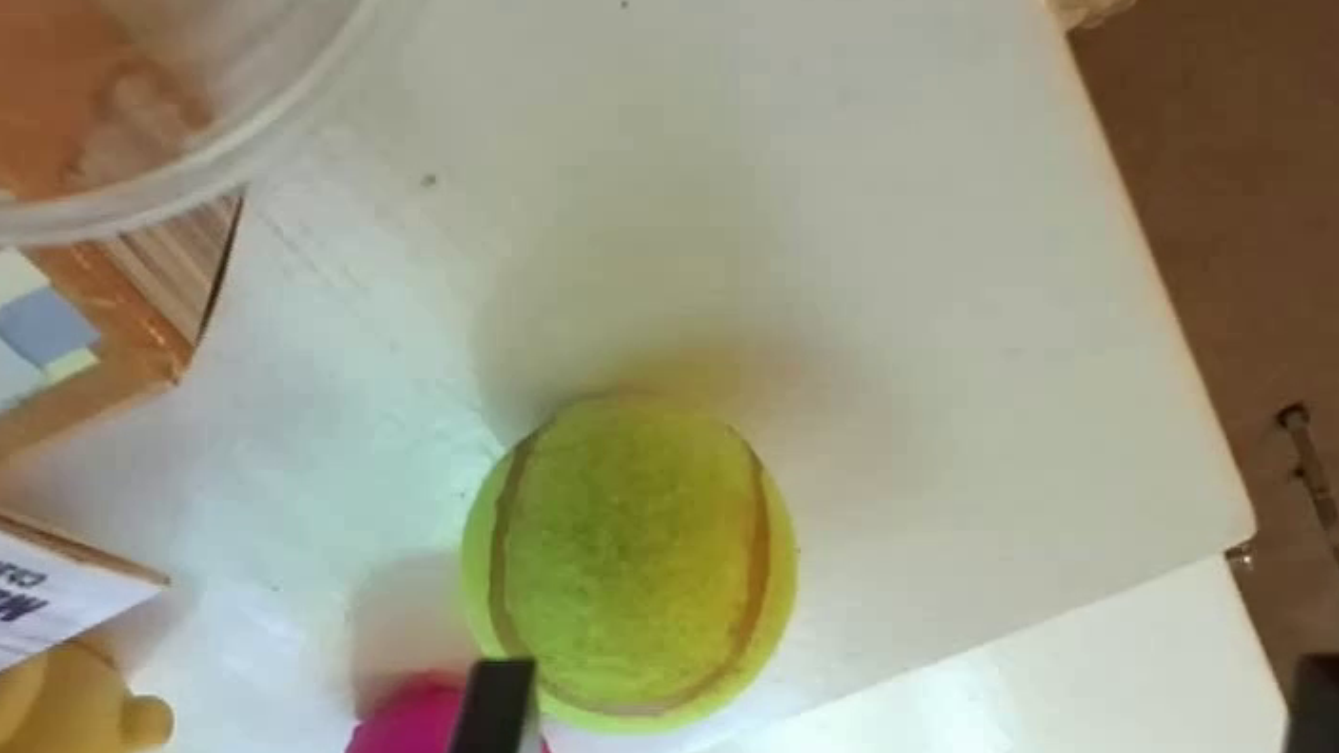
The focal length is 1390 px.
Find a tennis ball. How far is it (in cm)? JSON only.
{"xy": [626, 531], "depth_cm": 23.8}
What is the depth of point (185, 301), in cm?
20.6
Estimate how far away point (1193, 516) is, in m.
0.308
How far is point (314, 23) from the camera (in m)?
0.219
